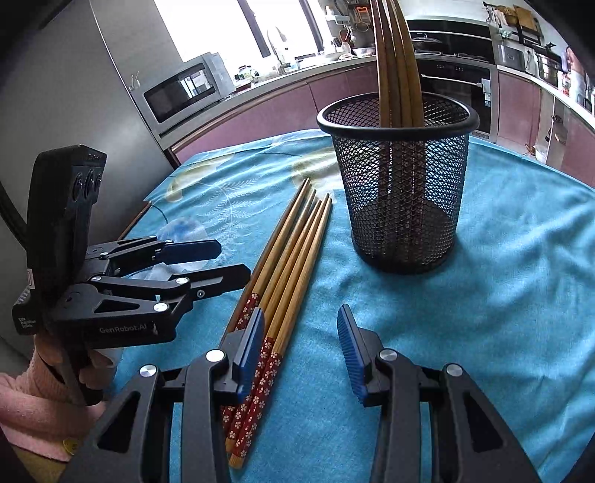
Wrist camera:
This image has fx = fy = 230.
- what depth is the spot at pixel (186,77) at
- 62.6 centimeters
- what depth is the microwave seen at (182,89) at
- 65.5 centimeters
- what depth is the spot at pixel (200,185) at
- 34.2 centimeters
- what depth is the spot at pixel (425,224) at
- 10.9 centimeters
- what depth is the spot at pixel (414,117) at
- 10.9 centimeters
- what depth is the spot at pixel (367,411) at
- 9.4 centimeters
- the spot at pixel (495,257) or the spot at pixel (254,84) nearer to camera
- The spot at pixel (495,257)
